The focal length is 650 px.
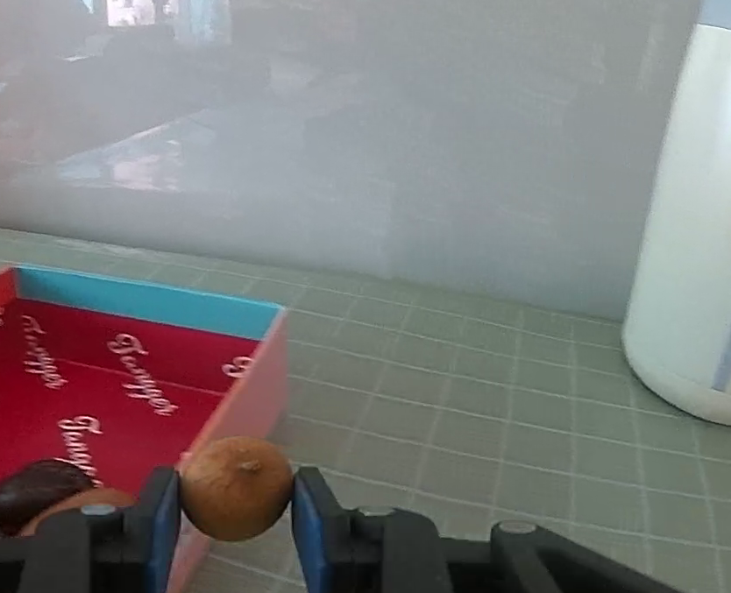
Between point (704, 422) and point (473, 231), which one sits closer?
point (704, 422)

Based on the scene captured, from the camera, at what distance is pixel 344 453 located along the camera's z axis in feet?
1.00

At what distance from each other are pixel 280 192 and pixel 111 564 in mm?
444

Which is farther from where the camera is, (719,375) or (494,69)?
(494,69)

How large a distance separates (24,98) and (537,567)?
0.61m

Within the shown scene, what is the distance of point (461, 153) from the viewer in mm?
460

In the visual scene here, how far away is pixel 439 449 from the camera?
0.31m

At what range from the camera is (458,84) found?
441 millimetres

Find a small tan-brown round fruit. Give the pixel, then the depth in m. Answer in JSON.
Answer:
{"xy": [239, 501], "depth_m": 0.116}

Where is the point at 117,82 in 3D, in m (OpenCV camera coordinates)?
(-0.205, -0.186, 0.510)

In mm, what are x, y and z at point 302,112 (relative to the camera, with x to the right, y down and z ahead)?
(-44, -139, 480)

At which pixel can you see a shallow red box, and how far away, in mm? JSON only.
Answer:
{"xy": [95, 383], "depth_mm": 333}

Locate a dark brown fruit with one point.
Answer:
[42, 488]

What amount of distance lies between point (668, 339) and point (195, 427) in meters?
0.26

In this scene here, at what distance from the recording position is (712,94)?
0.981 ft

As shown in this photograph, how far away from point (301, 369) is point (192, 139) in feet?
0.80

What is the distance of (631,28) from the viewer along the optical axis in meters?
0.39

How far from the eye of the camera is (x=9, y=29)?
515 mm

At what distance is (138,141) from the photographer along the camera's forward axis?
52.6 centimetres
